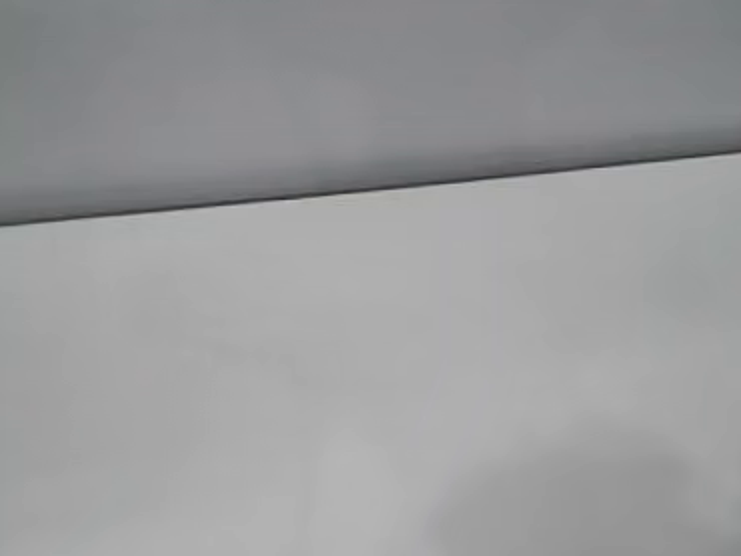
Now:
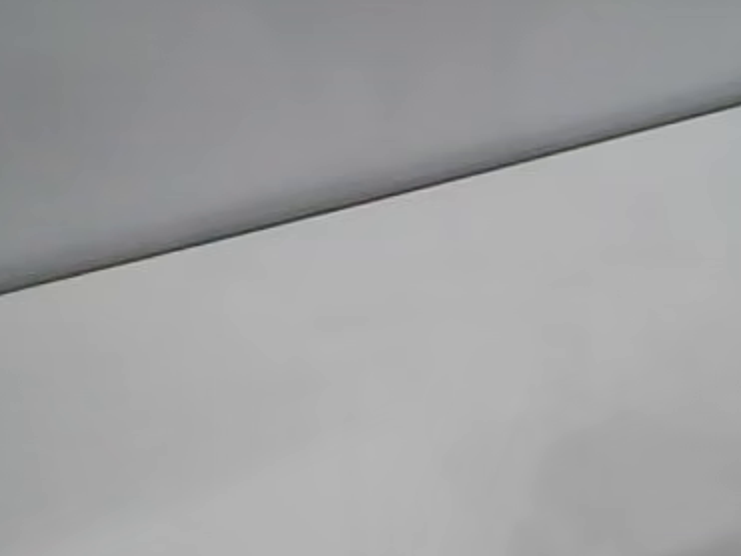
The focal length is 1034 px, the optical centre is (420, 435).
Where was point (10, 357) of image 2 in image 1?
out of view
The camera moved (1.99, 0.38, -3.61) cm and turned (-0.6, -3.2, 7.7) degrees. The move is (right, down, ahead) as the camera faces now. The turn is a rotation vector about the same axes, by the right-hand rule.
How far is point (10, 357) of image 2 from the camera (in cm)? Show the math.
Same point in image 1: out of view, so can't triangulate
Depth: about 31.9 cm
